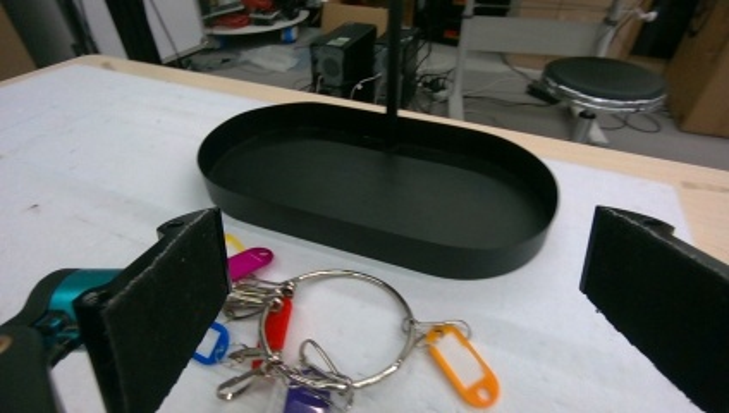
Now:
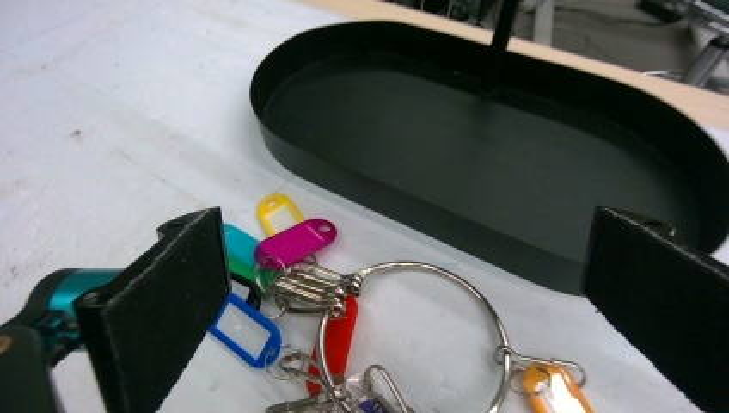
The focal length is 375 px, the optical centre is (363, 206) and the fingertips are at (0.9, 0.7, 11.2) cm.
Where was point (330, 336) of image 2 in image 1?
[270, 325]
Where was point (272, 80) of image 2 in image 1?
[216, 151]
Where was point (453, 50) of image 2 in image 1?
[360, 120]
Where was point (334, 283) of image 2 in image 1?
[272, 288]
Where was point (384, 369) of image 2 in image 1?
[316, 343]
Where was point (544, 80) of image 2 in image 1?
[429, 135]
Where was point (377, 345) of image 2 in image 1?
[310, 334]
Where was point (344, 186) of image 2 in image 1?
[281, 223]
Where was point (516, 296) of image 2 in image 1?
[419, 286]
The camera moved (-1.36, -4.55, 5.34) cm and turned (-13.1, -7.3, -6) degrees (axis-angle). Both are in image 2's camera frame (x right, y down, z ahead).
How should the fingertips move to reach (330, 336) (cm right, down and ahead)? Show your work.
Match in image 1: (270, 325)
Lens distortion: small
Corrected for the turn = (270, 325) rotated by (13.1, 7.3, 6) degrees = (316, 227)
Disparity in y = 227 - 336 = -109 px
Pixels from centre = 227 - 206 = 21 px
Depth = (focal length * move down - pixels from centre * move ahead) / disparity = (375 * (-4.55) - 21 * 5.34) / (-109) = (-1706.25 - 112.14) / (-109) = -1818.39 / (-109) = 16.7 cm
Right of the camera = (x - centre x) * depth / focal length = (330 - 363) * 16.7 / 375 = -1.5 cm
Down from the camera = (y - centre y) * depth / focal length = (336 - 206) * 16.7 / 375 = 5.8 cm
From the fingertips = (right, down, depth) - fingertips = (-1.5, 5.8, 16.7) - (0.9, 0.7, 11.2) = (-2.4, 5.1, 5.5) cm
If I closed now, would that point be between the fingertips? no
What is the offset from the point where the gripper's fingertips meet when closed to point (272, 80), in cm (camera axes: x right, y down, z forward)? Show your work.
Match in image 1: (216, 151)
Lens distortion: small
Corrected for the turn = (216, 151) rotated by (13.1, 7.3, 6) degrees = (272, 50)
Disparity in y = 50 - 80 = -30 px
Pixels from centre = 50 - 206 = -156 px
Depth = (focal length * move down - pixels from centre * move ahead) / disparity = (375 * (-4.55) - (-156) * 5.34) / (-30) = (-1706.25 - (-833.04)) / (-30) = -873.21 / (-30) = 29.1 cm
Right of the camera = (x - centre x) * depth / focal length = (272 - 363) * 29.1 / 375 = -7.1 cm
Down from the camera = (y - centre y) * depth / focal length = (80 - 206) * 29.1 / 375 = -9.8 cm
From the fingertips = (right, down, depth) - fingertips = (-7.1, -9.8, 29.1) - (0.9, 0.7, 11.2) = (-8.0, -10.5, 17.9) cm
If I closed now, would that point be between the fingertips? no
